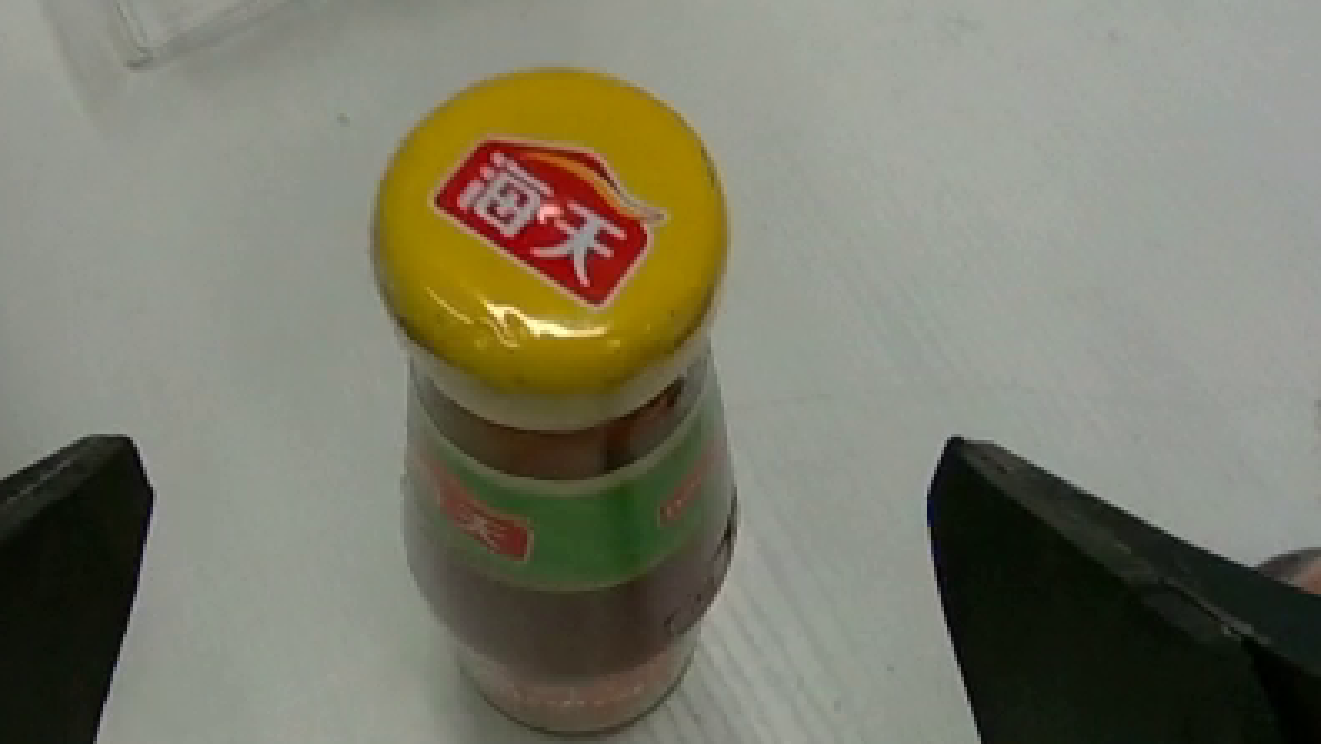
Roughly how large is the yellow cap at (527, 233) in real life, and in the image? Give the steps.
Actual span ≈ 3.2 cm
Opposite edges: (375, 233), (725, 233)
Span in pixels = 725 - 375 = 350 px
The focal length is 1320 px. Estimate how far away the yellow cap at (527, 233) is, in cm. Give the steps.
Distance = focal length × actual span / span in pixels = 1320 × 3.2 / 350 = 12.1 cm
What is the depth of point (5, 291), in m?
0.325
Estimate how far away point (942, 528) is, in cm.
14.4
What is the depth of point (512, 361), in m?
0.114
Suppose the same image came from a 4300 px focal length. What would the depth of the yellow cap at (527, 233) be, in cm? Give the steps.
Distance = focal length × actual span / span in pixels = 4300 × 3.2 / 350 = 39.3 cm
